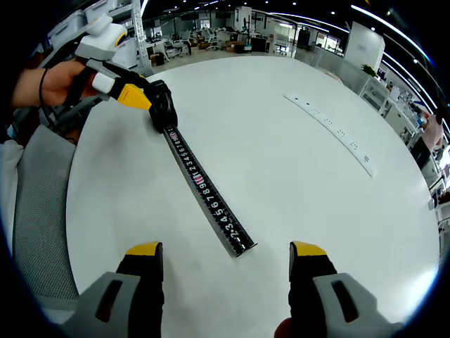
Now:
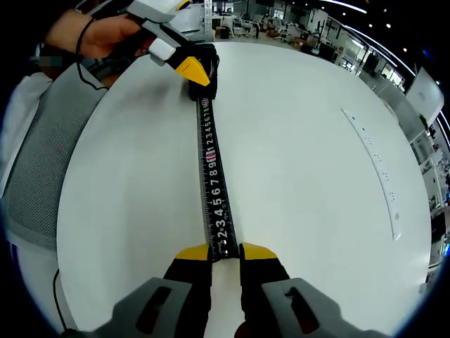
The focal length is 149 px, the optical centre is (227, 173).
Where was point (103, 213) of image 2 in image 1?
[119, 252]
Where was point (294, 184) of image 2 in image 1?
[264, 169]
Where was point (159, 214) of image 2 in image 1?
[170, 231]
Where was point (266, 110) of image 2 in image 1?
[222, 120]
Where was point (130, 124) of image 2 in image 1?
[112, 168]
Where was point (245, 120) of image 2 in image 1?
[208, 135]
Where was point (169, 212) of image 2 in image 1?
[177, 226]
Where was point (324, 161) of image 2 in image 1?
[282, 143]
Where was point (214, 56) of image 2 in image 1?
[167, 90]
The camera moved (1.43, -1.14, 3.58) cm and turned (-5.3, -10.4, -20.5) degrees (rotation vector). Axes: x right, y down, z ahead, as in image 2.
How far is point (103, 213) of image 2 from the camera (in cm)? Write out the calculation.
Match in image 1: (119, 252)
Lens distortion: too large to triangulate
Depth by eye ≈ 13.1 cm
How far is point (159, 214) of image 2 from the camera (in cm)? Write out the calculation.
Match in image 1: (170, 231)
Lens distortion: too large to triangulate
Depth by eye ≈ 13.8 cm
